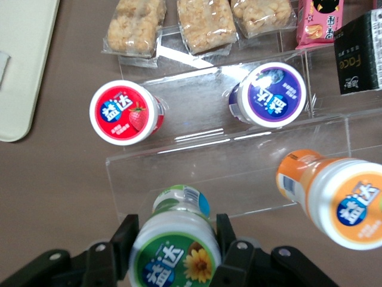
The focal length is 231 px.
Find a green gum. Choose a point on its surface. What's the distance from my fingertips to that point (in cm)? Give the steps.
Where the fingertips would meet: pixel (179, 222), depth ≈ 15.5 cm
Green gum: pixel (174, 254), depth ≈ 12.6 cm
Ahead = object depth − fingertip depth = 12.6 − 15.5 = -2.9 cm
Right of the fingertips ≈ -0.1 cm
Down from the fingertips ≈ 0.7 cm
Total distance = √(ahead² + right² + down²) = √((-2.9)² + (-0.1)² + 0.7²) = 3.0 cm
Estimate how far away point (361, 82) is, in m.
0.231
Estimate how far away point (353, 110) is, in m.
0.359
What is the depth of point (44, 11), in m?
0.344
